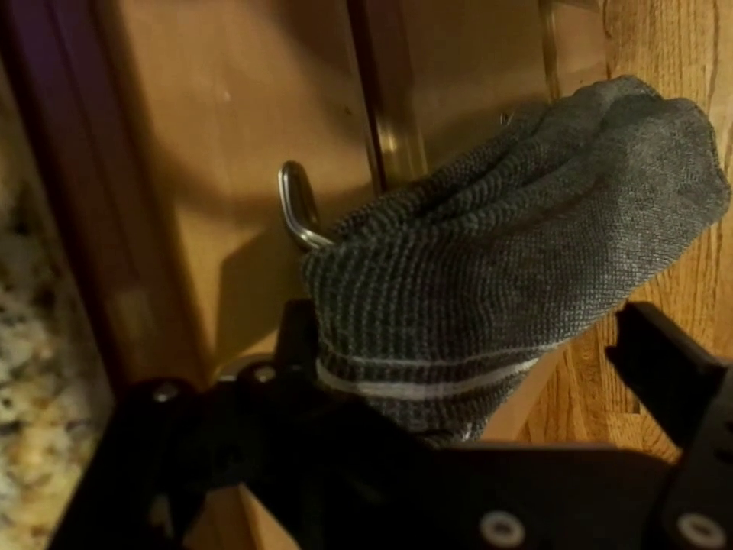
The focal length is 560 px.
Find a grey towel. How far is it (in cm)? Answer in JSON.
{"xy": [477, 266], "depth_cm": 20.7}
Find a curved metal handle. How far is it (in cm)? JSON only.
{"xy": [301, 218], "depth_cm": 19.9}
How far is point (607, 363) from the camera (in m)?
1.026
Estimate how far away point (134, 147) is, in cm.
14.9
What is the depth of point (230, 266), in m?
0.175
